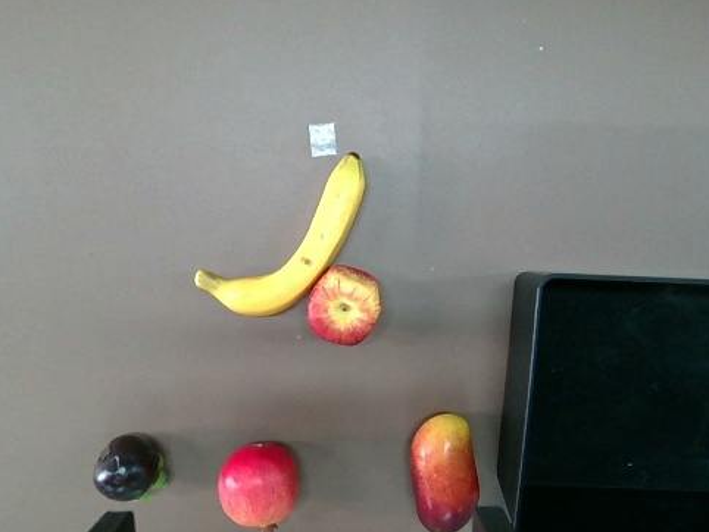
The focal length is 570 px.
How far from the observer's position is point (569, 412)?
56.8 centimetres

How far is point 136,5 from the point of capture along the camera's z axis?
0.528 m

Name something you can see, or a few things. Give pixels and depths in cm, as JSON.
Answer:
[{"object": "dark fruit", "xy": [130, 465], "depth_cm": 52.7}, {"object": "yellow banana", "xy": [297, 256], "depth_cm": 52.1}, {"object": "red apple", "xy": [343, 304], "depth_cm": 49.7}, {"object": "red pomegranate", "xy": [259, 484], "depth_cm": 51.1}, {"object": "red-yellow mango", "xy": [443, 471], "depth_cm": 51.8}]

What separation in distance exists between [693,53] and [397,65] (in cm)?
26.8

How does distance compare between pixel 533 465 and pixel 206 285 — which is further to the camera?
pixel 533 465

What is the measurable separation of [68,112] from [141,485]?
361 millimetres

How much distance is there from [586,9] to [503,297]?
27.0 centimetres

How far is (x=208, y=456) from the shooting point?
1.878ft

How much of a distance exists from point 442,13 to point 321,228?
8.73 inches

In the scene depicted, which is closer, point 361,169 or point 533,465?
point 361,169

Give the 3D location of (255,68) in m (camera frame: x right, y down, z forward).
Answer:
(-0.091, -0.181, 0.534)

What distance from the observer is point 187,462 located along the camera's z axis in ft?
1.880

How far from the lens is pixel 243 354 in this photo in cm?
56.2

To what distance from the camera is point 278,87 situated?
53.6cm

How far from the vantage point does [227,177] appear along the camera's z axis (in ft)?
1.785

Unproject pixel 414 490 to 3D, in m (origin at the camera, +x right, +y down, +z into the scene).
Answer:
(0.059, 0.222, 0.549)

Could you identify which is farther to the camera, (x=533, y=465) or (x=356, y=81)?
(x=533, y=465)

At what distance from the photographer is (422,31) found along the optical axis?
0.531 meters
